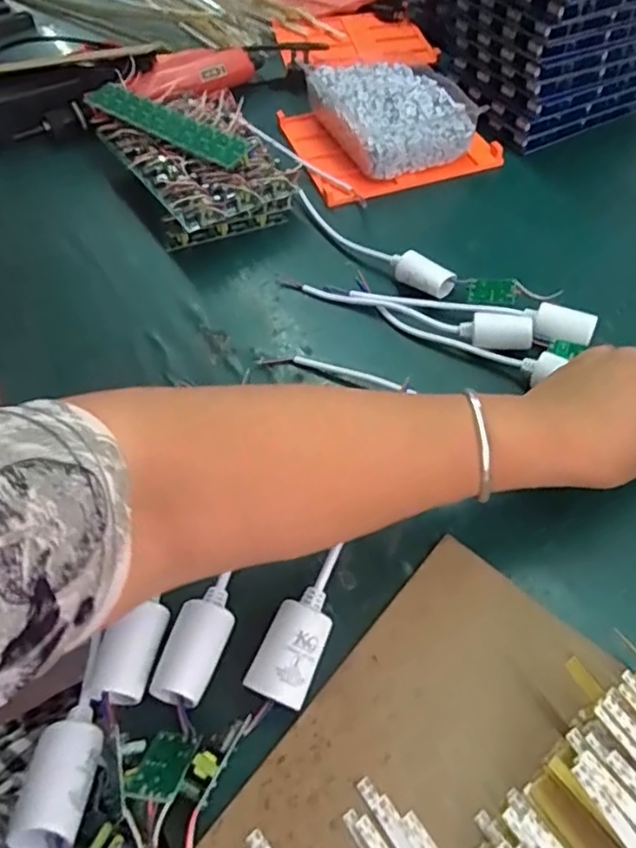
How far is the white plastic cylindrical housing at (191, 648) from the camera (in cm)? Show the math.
Edge pixels: (220, 587), (170, 705)
Physical size ≈ 6.4 cm
Size in the image = √((220 - 170)² + (705 - 587)²) = 128 px
Focal length ≈ 610 px
Depth = focal length × physical size / size in the image = 610 × 6.4 / 128 = 30.5 cm
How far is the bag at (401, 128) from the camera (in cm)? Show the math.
Edge pixels: (312, 110), (478, 110)
Physical size ≈ 17.4 cm
Size in the image = 478 - 312 = 166 px
Depth = focal length × physical size / size in the image = 610 × 17.4 / 166 = 63.9 cm
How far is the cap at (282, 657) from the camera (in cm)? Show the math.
Edge pixels: (321, 595), (269, 700)
Physical size ≈ 5.9 cm
Size in the image = √((321 - 269)² + (700 - 595)²) = 117 px
Depth = focal length × physical size / size in the image = 610 × 5.9 / 117 = 30.8 cm
